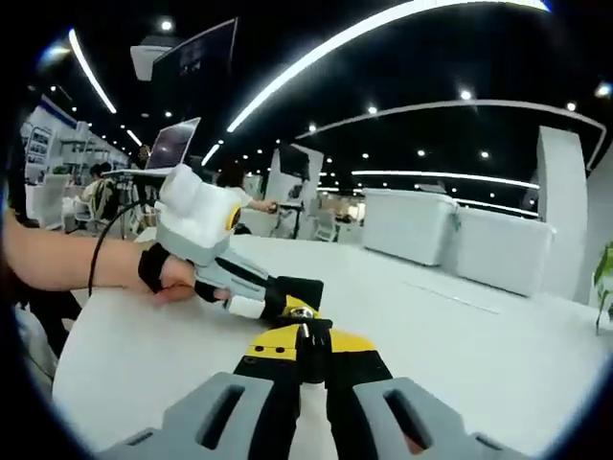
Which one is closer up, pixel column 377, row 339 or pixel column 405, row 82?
pixel column 377, row 339
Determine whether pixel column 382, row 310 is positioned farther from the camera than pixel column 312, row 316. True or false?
true
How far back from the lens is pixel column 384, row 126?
I'd estimate 3630 mm.
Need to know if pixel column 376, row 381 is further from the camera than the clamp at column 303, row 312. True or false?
false
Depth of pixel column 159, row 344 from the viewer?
It's about 105 mm away.
